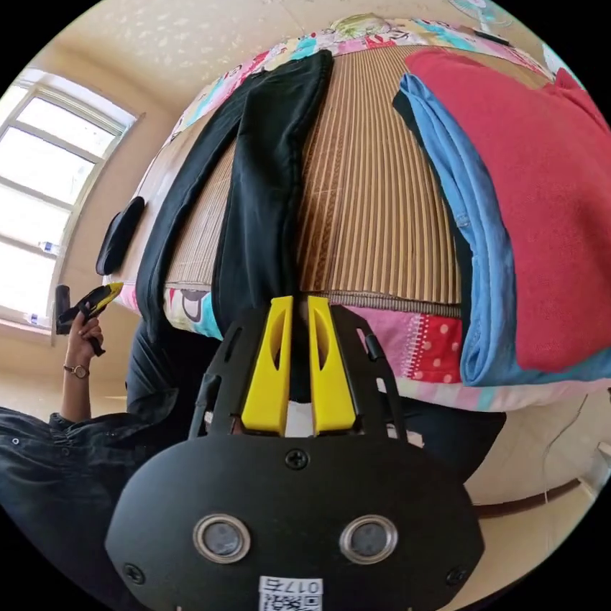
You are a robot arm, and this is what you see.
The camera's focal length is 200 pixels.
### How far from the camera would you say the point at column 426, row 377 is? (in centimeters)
17.5 centimeters.

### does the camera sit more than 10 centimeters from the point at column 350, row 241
Yes.

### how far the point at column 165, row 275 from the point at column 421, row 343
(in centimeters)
47.0 centimeters.

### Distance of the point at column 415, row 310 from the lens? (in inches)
7.0 inches.

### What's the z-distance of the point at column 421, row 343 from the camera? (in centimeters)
17.3 centimeters.

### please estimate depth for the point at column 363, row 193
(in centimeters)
21.9 centimeters.

